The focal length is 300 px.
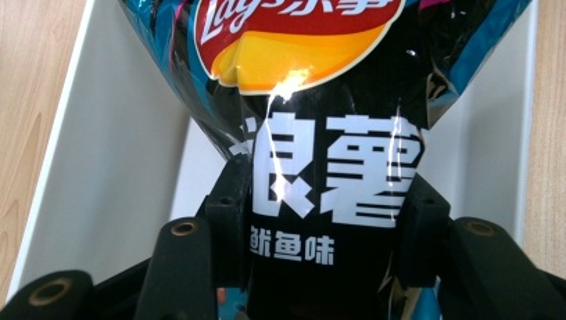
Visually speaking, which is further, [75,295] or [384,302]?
[384,302]

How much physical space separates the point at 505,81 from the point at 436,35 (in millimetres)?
115

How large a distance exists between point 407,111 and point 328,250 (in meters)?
0.04

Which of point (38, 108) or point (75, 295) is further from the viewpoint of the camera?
point (38, 108)

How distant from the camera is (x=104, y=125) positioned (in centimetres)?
15.1

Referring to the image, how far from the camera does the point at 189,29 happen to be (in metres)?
0.08

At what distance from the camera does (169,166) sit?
198 mm

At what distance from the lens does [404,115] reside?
6.8cm

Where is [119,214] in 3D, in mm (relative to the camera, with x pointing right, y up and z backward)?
(-91, -30, -165)

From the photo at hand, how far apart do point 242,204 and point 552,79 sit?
0.18 metres

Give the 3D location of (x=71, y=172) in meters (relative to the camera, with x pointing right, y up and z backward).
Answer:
(-0.098, -0.006, -0.137)

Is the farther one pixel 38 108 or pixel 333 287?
pixel 38 108

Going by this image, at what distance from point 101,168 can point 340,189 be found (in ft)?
0.44

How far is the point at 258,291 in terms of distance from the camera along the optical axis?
7.7 cm

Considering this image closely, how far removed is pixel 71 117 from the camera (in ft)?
0.44

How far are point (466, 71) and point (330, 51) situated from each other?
3.2cm

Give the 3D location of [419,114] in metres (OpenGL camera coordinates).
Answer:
(0.031, 0.010, -0.068)

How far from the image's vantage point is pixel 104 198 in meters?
0.15

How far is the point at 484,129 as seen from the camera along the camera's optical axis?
15.5 centimetres

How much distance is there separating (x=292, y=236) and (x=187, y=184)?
0.14 m

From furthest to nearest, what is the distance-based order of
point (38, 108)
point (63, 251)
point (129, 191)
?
point (38, 108), point (129, 191), point (63, 251)

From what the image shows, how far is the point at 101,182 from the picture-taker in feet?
0.50

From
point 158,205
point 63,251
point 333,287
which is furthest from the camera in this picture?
point 158,205
